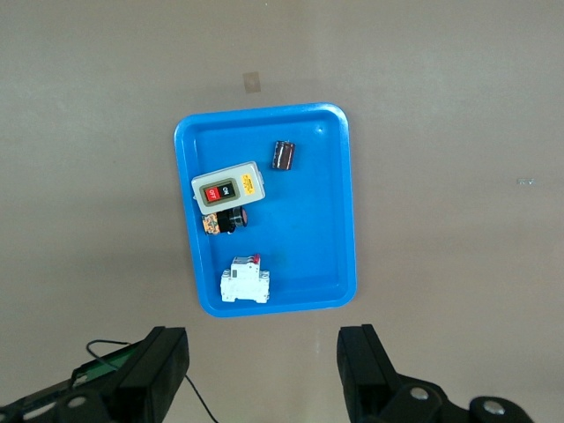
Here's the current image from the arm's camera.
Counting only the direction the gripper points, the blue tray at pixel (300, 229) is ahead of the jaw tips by 41.2 cm.
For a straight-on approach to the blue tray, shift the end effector 3.7 cm to the right and 0.2 cm up.
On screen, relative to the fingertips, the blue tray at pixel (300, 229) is higher.
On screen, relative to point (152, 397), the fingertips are higher.
